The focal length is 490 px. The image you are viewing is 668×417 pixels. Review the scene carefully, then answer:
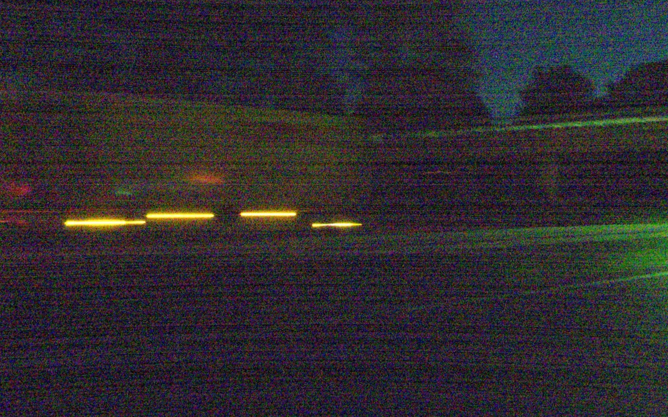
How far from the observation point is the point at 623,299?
655cm

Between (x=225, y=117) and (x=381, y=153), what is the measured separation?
5.42m

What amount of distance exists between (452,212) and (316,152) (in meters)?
13.1

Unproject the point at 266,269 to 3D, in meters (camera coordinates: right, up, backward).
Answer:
(-0.87, -0.75, -6.30)

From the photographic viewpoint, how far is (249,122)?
45.9ft

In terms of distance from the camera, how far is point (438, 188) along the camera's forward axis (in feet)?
167

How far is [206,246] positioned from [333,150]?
10061mm

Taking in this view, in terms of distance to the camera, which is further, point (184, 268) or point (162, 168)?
point (162, 168)

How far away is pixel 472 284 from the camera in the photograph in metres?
7.16

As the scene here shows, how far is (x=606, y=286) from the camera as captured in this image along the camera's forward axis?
7311mm

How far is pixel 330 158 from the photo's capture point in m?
15.4

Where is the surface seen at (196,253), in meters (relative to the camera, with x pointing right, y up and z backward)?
(-1.63, -0.51, -5.78)

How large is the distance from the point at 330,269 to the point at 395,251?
998mm

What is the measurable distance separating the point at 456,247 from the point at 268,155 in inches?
312

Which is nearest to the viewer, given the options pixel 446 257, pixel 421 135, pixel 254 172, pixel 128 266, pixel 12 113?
pixel 128 266

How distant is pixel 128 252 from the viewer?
530 cm

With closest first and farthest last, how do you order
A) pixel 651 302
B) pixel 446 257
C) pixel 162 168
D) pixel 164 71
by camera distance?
1. pixel 651 302
2. pixel 446 257
3. pixel 162 168
4. pixel 164 71

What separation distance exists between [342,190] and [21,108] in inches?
349

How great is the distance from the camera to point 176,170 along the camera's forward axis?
1305 cm

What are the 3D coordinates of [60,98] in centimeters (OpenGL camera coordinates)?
(-657, 253, -1161)

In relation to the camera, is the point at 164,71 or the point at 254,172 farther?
the point at 164,71

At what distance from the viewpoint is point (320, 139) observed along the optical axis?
15.2 metres

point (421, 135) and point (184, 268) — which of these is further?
point (421, 135)
